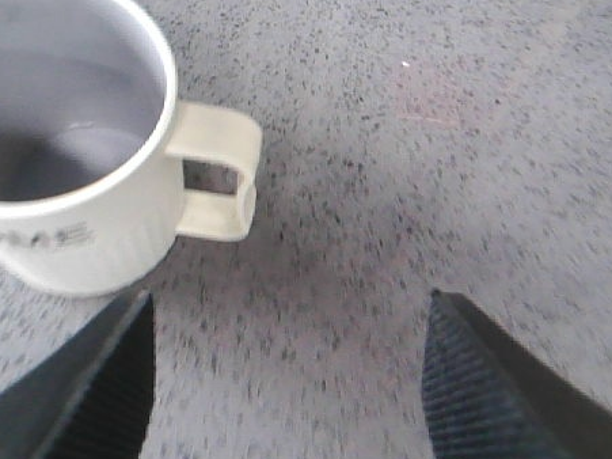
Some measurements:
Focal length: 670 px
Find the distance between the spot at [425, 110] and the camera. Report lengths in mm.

around 316 mm

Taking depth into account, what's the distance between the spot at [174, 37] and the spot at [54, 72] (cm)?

around 8.4 cm

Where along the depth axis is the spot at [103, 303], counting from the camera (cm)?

around 26.9 cm

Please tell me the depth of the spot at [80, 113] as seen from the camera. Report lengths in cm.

around 27.1 cm

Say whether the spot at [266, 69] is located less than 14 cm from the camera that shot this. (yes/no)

no

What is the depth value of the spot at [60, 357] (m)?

around 0.090 m

